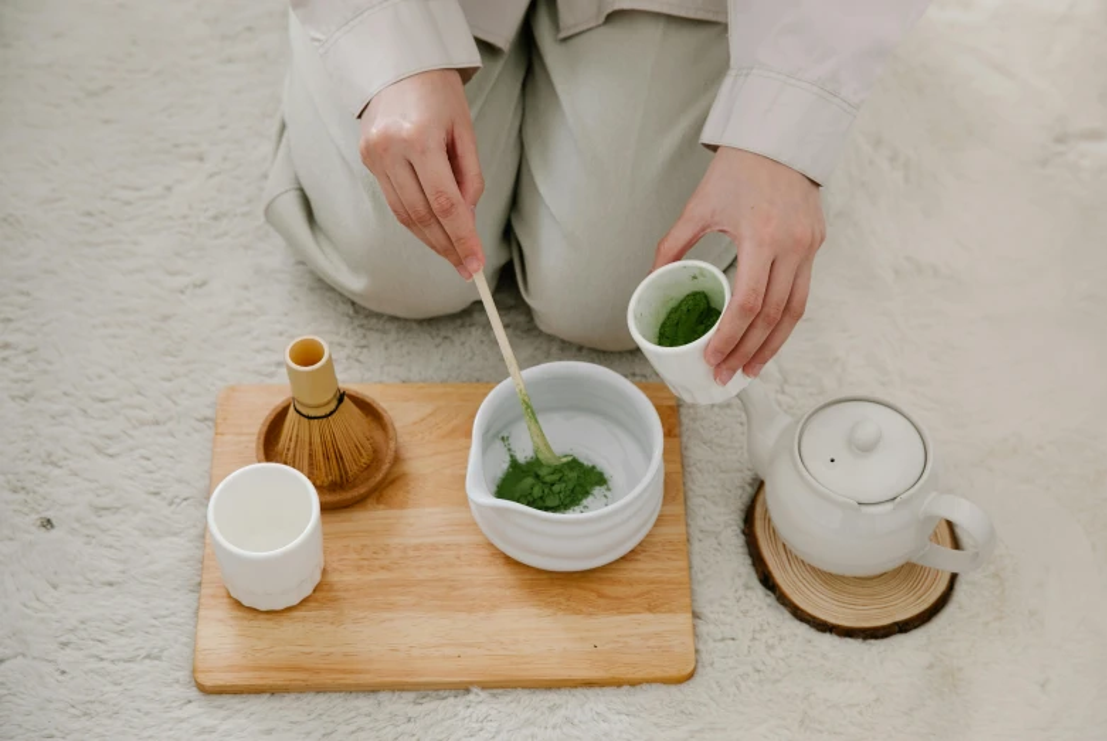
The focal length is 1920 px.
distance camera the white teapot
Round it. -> 1.2 m
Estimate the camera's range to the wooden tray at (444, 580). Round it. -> 1.2 m
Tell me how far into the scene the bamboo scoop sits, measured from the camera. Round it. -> 1.2 m
